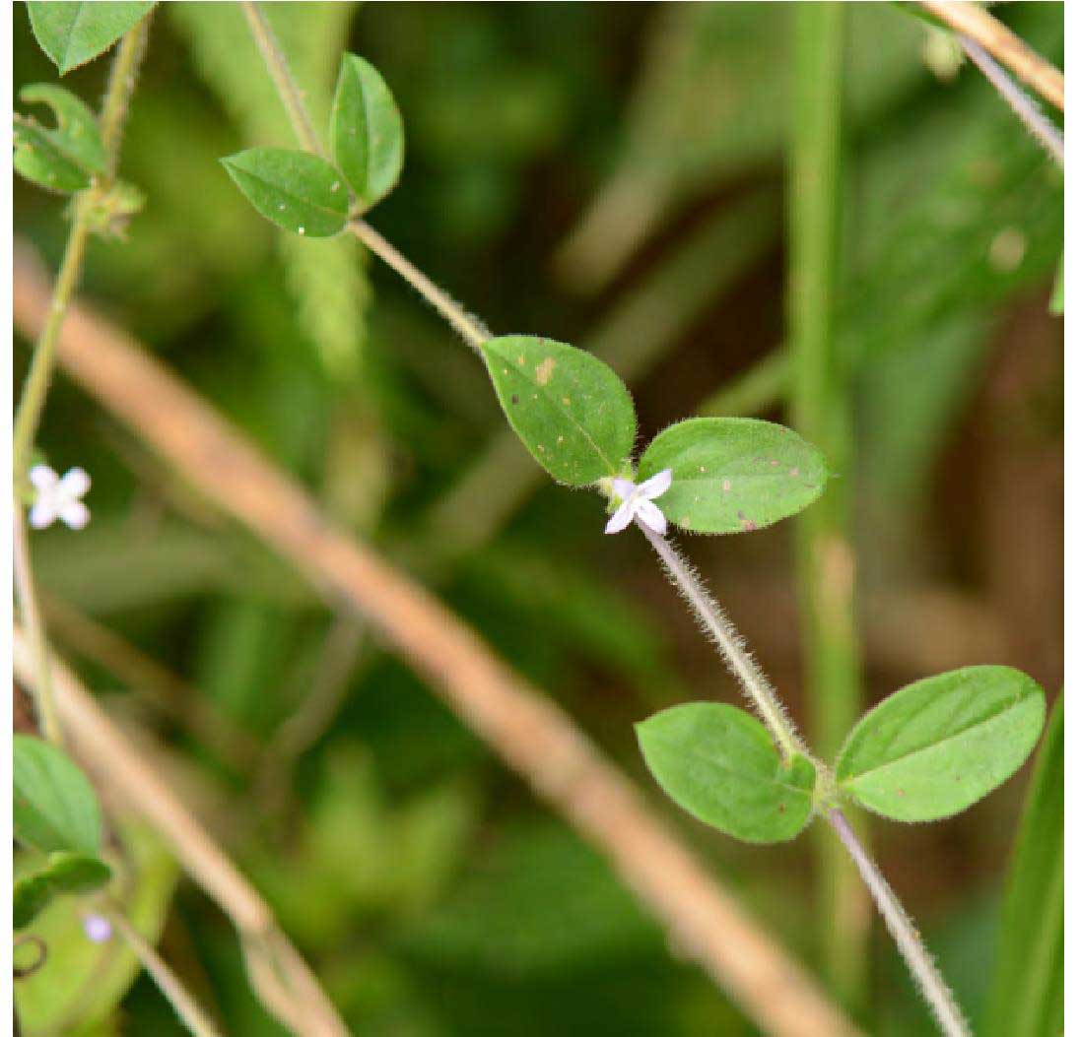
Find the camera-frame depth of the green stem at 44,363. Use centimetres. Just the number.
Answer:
19.7
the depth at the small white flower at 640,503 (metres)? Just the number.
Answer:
0.172
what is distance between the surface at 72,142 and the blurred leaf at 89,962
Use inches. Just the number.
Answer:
3.4
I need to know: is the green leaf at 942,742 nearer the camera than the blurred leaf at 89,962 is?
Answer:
Yes
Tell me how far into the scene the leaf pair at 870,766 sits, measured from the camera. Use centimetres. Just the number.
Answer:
17.4
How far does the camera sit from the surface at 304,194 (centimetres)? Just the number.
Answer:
17.7
